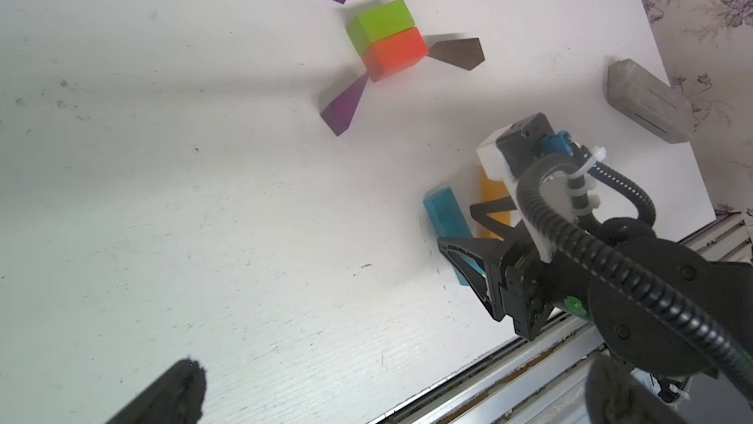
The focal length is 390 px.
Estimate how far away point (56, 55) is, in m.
0.28
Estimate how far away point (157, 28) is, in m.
0.32
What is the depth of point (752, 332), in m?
0.16
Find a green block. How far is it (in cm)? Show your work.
Location: (384, 21)
Edges: (352, 40), (407, 9)
Size in the image = √((407 − 352)² + (40 − 9)²) = 63 px
Actual size ≈ 6.5 cm
Depth = focal length × actual size ÷ size in the image = 390 × 6.5 ÷ 63 = 40.2 cm
